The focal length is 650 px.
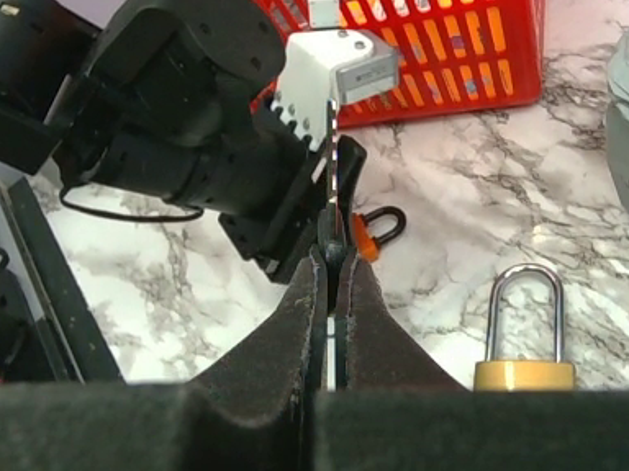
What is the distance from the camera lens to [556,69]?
19.88 inches

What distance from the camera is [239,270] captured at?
52.3 centimetres

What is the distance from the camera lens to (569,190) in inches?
17.08

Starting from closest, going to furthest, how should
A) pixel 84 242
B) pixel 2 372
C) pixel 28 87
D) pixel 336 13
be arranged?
pixel 28 87 → pixel 336 13 → pixel 2 372 → pixel 84 242

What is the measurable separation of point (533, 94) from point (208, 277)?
0.295 m

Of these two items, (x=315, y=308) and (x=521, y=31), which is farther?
(x=521, y=31)

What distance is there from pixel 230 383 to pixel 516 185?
16.15 inches

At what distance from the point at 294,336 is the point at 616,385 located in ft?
1.023

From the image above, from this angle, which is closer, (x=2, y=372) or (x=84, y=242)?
(x=2, y=372)

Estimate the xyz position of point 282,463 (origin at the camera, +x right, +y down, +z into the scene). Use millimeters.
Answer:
(-2, 18, 51)

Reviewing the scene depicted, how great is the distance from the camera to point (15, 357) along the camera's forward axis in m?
0.560

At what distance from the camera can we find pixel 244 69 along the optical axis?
11.10 inches

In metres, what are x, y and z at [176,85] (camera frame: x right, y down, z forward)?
(-0.061, -0.067, 0.286)

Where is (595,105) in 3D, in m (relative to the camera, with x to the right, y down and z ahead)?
(0.213, -0.099, 0.467)

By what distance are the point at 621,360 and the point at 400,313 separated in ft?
0.467

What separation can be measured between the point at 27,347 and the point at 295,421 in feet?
1.911

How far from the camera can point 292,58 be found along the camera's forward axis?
37.5 cm

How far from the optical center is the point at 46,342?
0.568 meters

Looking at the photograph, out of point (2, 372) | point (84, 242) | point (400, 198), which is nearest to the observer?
point (400, 198)

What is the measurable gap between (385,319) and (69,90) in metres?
0.240

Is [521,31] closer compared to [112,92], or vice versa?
[112,92]

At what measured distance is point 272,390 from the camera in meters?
0.078

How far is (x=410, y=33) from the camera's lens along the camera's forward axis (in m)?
0.446
